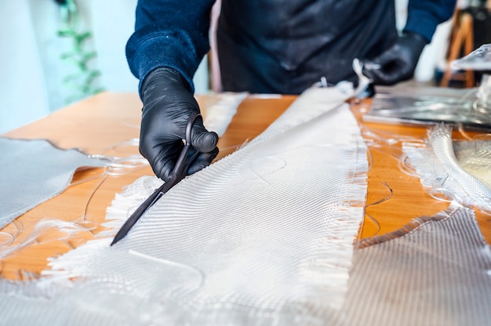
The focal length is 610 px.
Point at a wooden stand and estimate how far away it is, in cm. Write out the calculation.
Location: (460, 48)
Edges: (456, 80), (463, 12)
Apparent span = √((463 − 456)² + (80 − 12)²) = 68 px
True span ≈ 41.9 cm
Distance from the camera = focal length × true span / apparent span = 610 × 41.9 / 68 = 375.9 cm
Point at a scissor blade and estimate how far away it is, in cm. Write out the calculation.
Location: (141, 211)
Edges: (110, 244), (169, 182)
Apparent span = √((169 − 110)² + (244 − 182)²) = 86 px
True span ≈ 10.4 cm
Distance from the camera = focal length × true span / apparent span = 610 × 10.4 / 86 = 73.8 cm
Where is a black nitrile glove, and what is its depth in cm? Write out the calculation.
Location: (172, 124)
Edges: (157, 68), (187, 173)
Apparent span = √((187 − 157)² + (173 − 68)²) = 109 px
True span ≈ 15.6 cm
Distance from the camera = focal length × true span / apparent span = 610 × 15.6 / 109 = 87.3 cm
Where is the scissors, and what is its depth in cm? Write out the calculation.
Location: (167, 185)
Edges: (112, 244), (200, 114)
Apparent span = √((200 − 112)² + (244 − 114)²) = 157 px
True span ≈ 20.8 cm
Distance from the camera = focal length × true span / apparent span = 610 × 20.8 / 157 = 80.8 cm
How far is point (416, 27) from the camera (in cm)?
142.6
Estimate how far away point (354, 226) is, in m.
0.72
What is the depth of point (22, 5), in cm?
208.9
